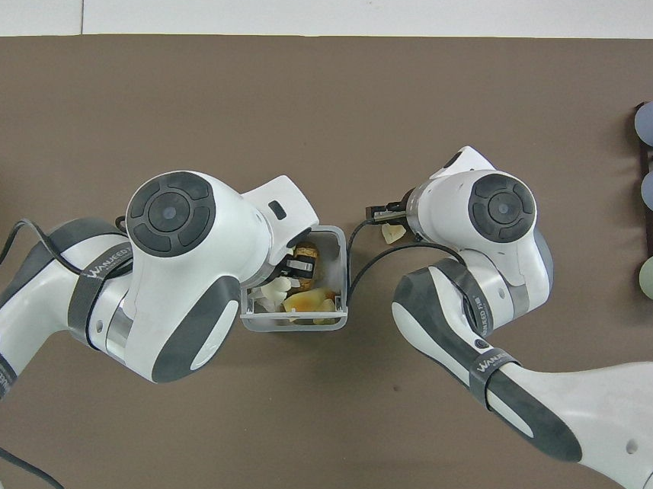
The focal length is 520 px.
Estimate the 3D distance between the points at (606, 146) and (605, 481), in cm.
54.1
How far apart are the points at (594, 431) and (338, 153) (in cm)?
58.4
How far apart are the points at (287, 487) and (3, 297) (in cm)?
55.7
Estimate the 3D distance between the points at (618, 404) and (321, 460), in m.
0.50
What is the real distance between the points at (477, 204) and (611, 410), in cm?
21.5
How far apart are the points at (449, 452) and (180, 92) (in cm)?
73.4
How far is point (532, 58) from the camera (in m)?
0.89
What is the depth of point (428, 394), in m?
0.84
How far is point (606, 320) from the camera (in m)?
0.84
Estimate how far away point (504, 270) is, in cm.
55.3
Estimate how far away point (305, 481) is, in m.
0.82
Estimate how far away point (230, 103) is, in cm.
88.6
